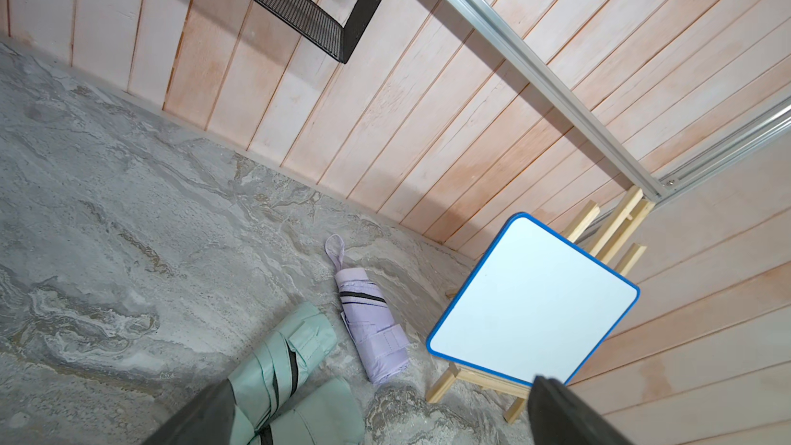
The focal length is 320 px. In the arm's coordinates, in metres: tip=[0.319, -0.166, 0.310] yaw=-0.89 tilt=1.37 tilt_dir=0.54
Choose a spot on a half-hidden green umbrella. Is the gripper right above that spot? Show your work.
Half-hidden green umbrella: pixel (289, 374)
Going straight down, the gripper lands: below the picture
Gap right in the picture ≈ 0.064 m
Gap up in the picture ≈ 0.114 m
Picture right, in the arm's axes = (cos(yaw), sin(yaw)) = (cos(-0.89), sin(-0.89)) = (0.629, -0.777)
Picture up, in the arm's axes = (-sin(yaw), cos(yaw)) = (0.777, 0.629)
Move = gap right * picture right + gap up * picture up = 0.064 * (0.629, -0.777) + 0.114 * (0.777, 0.629) = (0.129, 0.022) m
Goal = tip + move = (0.319, -0.166) + (0.129, 0.022) = (0.448, -0.144) m
Length of the move = sqrt(0.129^2 + 0.022^2) = 0.131 m
Lined up (within 0.02 m)? 0.131 >= 0.02, so no
